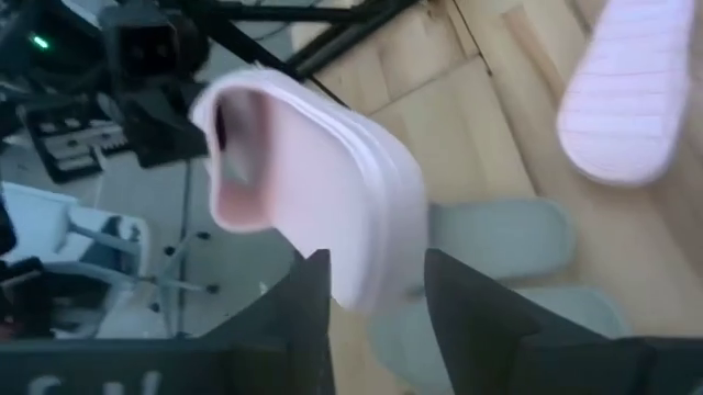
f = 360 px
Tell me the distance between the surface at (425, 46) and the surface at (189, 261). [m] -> 2.269 metres
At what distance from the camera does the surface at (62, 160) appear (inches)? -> 10.1 inches.
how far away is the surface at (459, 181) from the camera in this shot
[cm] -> Close to 44.9 centimetres.
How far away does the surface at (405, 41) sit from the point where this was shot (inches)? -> 24.5 inches.
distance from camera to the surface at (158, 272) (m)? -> It's roughly 2.314 metres from the lens.
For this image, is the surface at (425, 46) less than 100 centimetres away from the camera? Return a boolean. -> true
